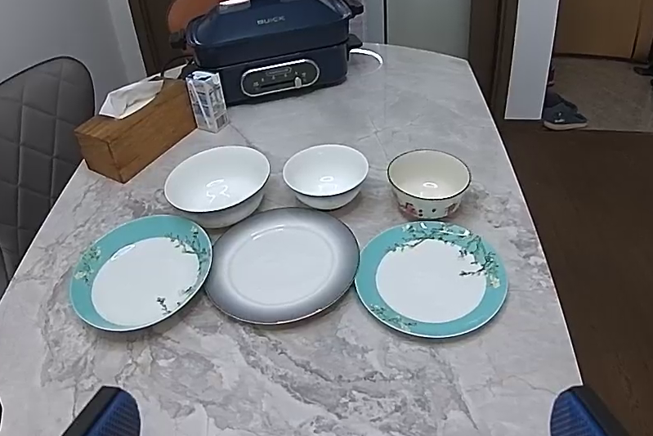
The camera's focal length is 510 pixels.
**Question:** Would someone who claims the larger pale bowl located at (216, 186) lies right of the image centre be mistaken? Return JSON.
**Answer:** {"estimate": "yes"}

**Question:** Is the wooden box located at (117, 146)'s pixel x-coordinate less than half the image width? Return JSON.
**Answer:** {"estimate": "yes"}

